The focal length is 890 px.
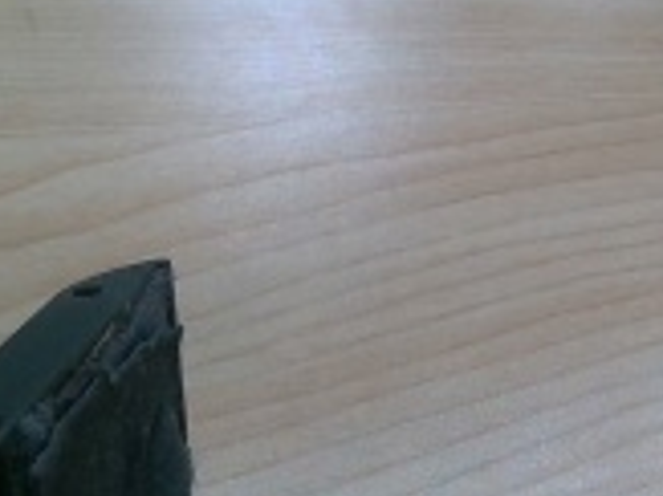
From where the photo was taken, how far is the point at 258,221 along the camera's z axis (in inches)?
6.20

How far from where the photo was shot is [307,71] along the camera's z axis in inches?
7.44

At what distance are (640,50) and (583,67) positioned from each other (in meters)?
0.02

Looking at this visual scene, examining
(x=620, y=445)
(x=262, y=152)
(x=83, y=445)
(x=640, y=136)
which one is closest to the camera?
(x=83, y=445)

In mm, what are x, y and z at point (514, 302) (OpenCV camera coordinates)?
(32, 10, 153)

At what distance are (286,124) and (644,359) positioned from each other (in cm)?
8.1

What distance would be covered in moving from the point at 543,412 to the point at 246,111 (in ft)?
0.27

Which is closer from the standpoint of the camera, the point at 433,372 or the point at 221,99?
the point at 433,372

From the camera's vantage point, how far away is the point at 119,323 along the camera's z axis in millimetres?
83

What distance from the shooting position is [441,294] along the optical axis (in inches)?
5.98

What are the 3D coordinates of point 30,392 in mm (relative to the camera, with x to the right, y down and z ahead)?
(-23, 11, 69)

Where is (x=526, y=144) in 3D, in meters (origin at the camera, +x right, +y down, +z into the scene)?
(0.041, -0.022, 0.183)

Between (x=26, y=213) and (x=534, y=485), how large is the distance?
0.09 metres

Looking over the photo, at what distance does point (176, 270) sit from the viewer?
0.486 ft

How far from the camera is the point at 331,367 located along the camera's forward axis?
0.455 ft

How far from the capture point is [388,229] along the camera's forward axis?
16.1cm

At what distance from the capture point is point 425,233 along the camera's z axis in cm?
16.1

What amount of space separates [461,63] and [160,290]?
0.412ft

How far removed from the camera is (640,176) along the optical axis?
182mm

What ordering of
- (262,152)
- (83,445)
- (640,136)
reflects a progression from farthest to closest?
(640,136) → (262,152) → (83,445)

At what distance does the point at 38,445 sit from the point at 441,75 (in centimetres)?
14.6

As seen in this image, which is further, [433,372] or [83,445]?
[433,372]

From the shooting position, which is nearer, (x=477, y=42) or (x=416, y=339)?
(x=416, y=339)
